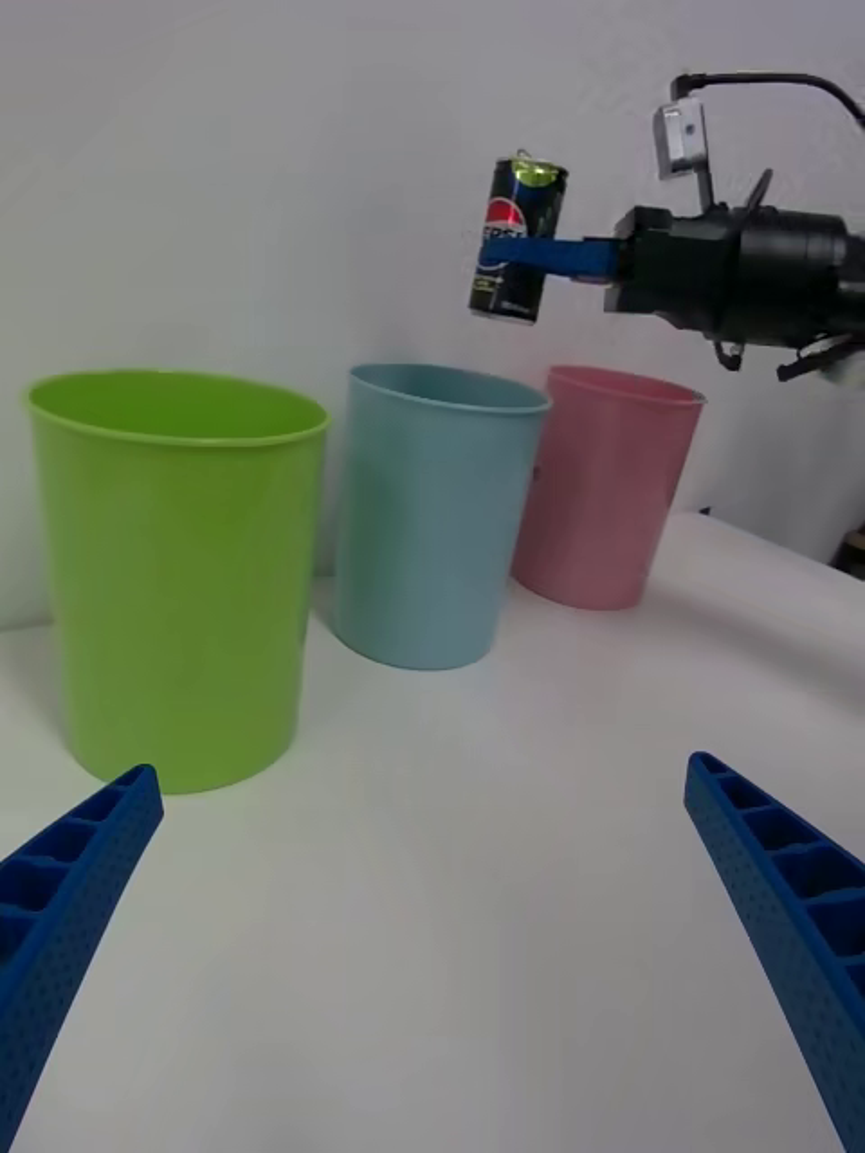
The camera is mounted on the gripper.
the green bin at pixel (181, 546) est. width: 13.0 cm
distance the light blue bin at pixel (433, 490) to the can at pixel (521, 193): 18.6 cm
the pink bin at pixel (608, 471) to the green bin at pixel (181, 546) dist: 39.9 cm
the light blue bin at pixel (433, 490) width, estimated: 12.9 cm
